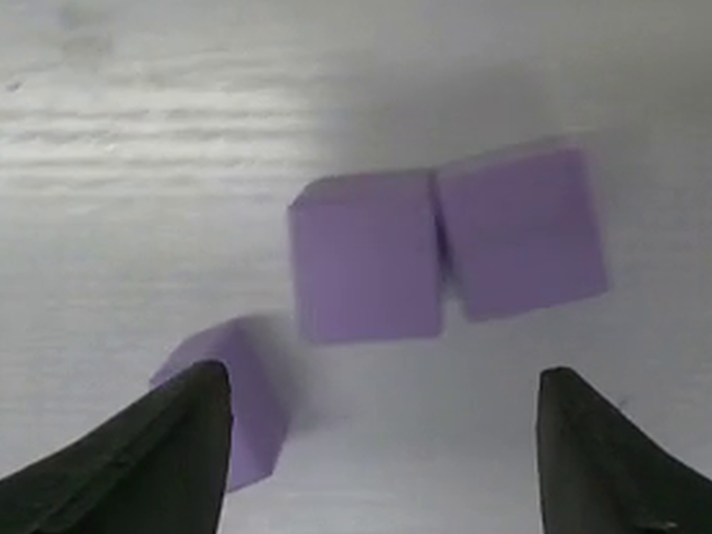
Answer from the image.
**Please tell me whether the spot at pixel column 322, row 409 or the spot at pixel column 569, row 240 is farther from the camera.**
the spot at pixel column 322, row 409

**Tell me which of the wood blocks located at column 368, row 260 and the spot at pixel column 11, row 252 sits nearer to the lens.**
the wood blocks located at column 368, row 260

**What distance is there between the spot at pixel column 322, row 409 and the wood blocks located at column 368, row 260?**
5.4 cm

